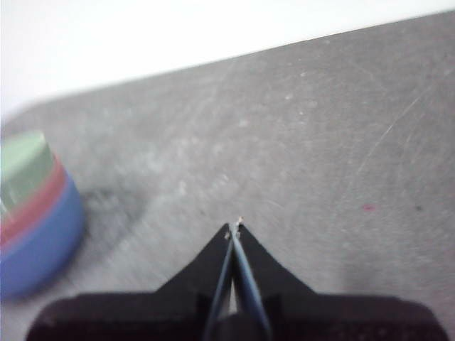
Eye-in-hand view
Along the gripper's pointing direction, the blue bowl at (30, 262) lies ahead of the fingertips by 12 centimetres.
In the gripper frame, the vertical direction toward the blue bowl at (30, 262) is down.
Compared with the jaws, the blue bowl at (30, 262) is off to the left.
